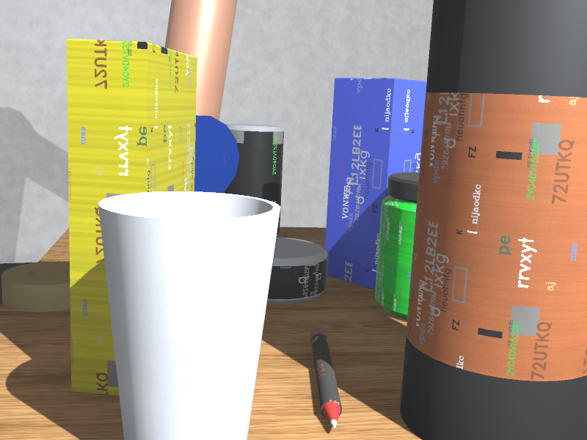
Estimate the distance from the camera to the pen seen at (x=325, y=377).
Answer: 33.4 centimetres
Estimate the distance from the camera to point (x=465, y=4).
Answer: 26.0 centimetres
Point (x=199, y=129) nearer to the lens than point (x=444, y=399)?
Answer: no
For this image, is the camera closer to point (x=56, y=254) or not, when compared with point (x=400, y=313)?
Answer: no
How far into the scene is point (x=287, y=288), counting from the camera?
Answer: 47.9 centimetres
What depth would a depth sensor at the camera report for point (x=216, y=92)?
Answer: 56.2 centimetres
